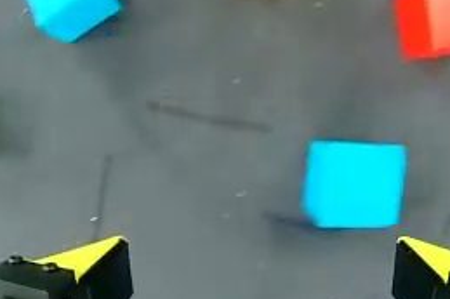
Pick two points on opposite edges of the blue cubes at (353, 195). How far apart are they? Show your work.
Actual size ≈ 3.2 cm
Endpoints: (352, 228), (356, 141)
Size in pixels = √((356 - 352)² + (228 - 141)²) = 87 px
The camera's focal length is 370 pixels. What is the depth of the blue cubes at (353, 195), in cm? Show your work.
Depth = focal length × actual size / size in pixels = 370 × 3.2 / 87 = 13.6 cm
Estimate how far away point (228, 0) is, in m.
0.156
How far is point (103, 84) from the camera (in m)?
0.147
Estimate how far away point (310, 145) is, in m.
0.154
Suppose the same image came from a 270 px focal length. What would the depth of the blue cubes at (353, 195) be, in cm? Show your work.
Depth = focal length × actual size / size in pixels = 270 × 3.2 / 87 = 9.9 cm
